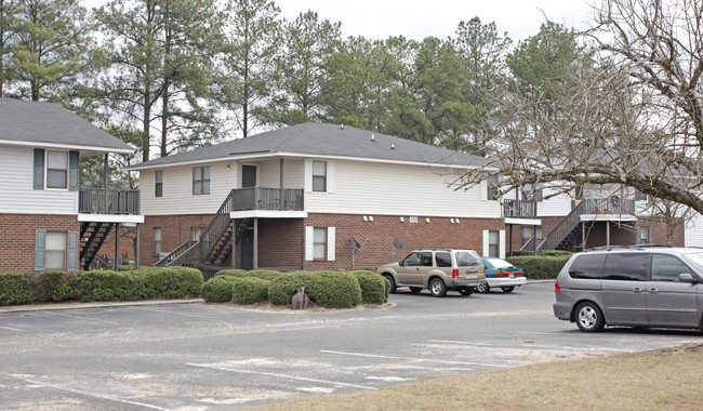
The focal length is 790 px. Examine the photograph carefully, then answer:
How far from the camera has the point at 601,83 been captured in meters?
13.2

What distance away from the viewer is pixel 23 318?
21141 millimetres

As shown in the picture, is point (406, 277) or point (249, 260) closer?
point (406, 277)

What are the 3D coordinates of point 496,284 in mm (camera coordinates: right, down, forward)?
(5681, 3105, 30953)

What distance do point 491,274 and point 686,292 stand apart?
50.9ft

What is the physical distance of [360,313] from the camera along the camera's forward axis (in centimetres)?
2259

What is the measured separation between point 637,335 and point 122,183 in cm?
3847

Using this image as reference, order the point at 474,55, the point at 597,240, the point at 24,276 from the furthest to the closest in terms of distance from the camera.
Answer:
the point at 474,55, the point at 597,240, the point at 24,276

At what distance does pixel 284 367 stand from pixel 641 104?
6693 mm

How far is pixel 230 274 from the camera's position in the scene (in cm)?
2720

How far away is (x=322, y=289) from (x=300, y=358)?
9.96 metres

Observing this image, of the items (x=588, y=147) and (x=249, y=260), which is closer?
(x=588, y=147)

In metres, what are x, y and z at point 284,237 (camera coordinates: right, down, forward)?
(-2.86, 1.37, 34.09)

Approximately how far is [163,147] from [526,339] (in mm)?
37645

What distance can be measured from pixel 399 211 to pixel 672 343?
22605 mm

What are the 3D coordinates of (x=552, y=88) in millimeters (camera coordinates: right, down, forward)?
(3623, -2119, 14312)

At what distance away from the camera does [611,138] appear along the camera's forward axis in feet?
41.1

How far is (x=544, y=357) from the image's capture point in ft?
43.3

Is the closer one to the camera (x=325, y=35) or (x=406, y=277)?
(x=406, y=277)

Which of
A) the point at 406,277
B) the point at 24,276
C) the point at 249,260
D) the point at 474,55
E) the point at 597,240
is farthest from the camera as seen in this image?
the point at 474,55

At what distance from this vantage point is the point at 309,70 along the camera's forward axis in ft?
182

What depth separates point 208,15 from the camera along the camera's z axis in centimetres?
5022

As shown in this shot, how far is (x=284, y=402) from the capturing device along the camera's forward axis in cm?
905
